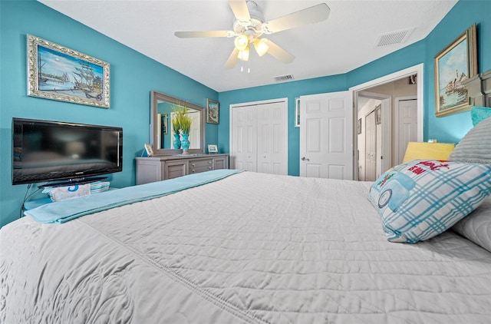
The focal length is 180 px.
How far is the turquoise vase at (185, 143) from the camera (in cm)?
337.3
